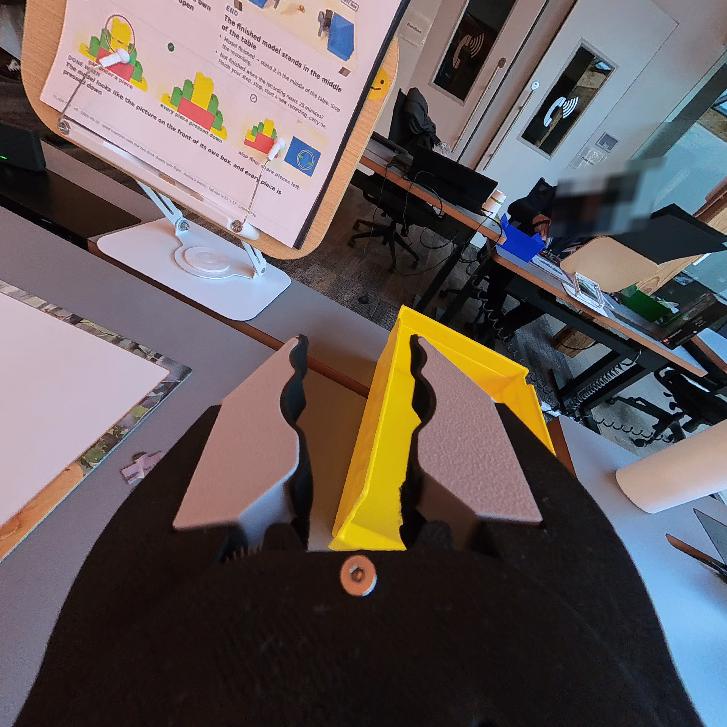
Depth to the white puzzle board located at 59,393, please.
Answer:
That's 26.9 centimetres.
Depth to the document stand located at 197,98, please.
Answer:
That's 29.3 centimetres.
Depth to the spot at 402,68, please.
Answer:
That's 334.5 centimetres.
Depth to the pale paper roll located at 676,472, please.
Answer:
That's 43.3 centimetres.
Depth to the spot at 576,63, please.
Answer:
That's 296.0 centimetres.
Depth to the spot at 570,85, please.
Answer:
That's 306.2 centimetres.
